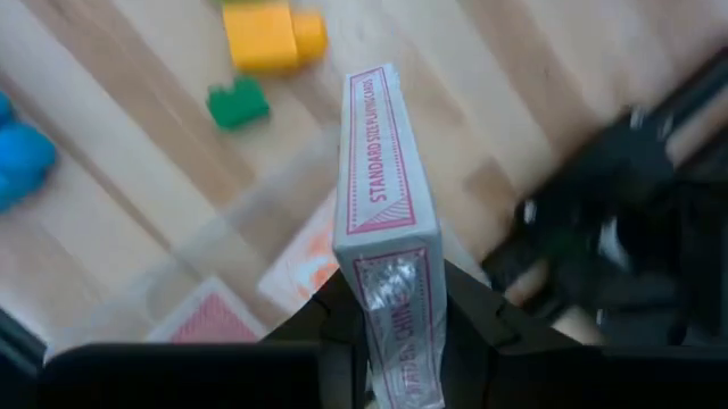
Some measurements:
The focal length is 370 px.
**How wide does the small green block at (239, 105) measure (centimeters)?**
2.3

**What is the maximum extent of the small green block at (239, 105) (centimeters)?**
3.3

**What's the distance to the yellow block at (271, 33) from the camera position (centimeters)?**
21.3

